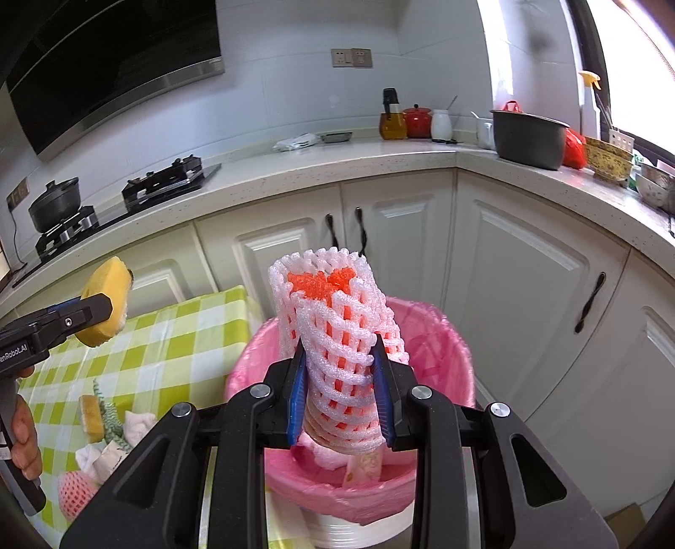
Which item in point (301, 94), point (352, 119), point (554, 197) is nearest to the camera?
point (554, 197)

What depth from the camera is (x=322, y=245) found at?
0.554 meters

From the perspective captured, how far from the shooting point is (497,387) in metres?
0.602

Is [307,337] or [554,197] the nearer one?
[307,337]

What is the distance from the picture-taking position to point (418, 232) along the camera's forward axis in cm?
62.2

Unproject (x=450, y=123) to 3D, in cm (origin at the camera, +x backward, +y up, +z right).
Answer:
(-69.1, 51.6, 36.9)

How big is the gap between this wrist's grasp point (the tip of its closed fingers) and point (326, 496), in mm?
117

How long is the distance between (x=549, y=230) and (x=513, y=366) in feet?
1.186

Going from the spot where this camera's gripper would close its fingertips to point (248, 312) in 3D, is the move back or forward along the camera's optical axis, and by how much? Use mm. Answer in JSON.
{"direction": "forward", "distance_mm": 330}

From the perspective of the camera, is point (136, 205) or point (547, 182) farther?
point (136, 205)

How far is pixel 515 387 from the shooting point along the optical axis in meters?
0.524

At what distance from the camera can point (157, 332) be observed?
16.09 inches

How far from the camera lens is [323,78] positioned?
31.94 inches

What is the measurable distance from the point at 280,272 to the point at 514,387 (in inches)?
27.28

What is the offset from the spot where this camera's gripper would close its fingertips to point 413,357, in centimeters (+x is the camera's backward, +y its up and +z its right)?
(-19.2, -6.6, 9.6)

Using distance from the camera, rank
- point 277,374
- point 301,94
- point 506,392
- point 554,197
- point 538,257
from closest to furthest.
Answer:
point 277,374 → point 554,197 → point 538,257 → point 506,392 → point 301,94

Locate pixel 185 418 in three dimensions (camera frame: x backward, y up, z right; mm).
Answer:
(-59, -41, -45)

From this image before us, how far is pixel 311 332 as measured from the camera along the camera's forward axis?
4.07 inches

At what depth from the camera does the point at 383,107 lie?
93.8 cm

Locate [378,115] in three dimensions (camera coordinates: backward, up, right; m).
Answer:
(-0.953, 0.707, 0.168)

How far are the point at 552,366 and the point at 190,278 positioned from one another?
80.3 cm

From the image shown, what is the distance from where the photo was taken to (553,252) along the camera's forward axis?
1.180ft

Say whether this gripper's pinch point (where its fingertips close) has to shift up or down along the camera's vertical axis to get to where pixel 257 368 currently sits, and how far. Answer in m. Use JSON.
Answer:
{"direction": "down", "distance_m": 0.062}

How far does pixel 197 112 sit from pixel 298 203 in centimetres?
70.6

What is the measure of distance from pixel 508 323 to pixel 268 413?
2.065 feet

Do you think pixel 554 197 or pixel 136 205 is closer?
pixel 554 197

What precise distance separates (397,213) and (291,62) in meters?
0.778
